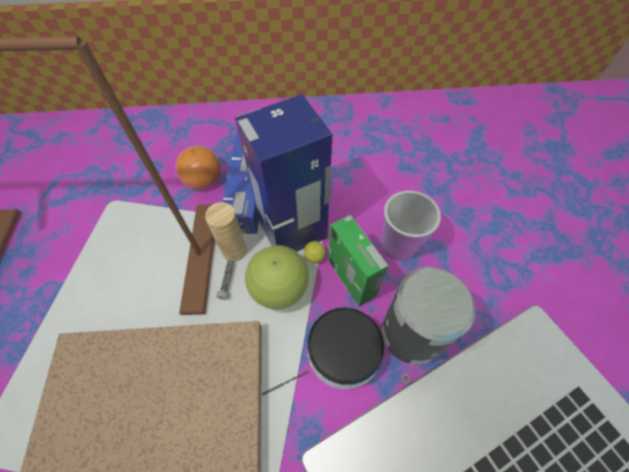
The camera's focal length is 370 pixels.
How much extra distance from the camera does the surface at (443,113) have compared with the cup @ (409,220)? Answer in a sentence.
How much farther the surface at (443,113) is than the cup @ (409,220) from the camera: 14.9 centimeters.
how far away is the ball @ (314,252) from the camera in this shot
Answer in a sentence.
In camera coordinates, the ball @ (314,252) has a depth of 47.3 centimeters.
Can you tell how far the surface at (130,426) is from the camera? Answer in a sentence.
The surface at (130,426) has a depth from the camera of 37.2 centimeters.
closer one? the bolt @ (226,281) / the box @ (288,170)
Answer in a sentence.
Between the box @ (288,170) and the bolt @ (226,281), the nearer to the camera turns out to be the box.
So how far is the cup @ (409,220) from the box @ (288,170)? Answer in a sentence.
The distance separating the cup @ (409,220) and the box @ (288,170) is roughly 20.7 centimeters.
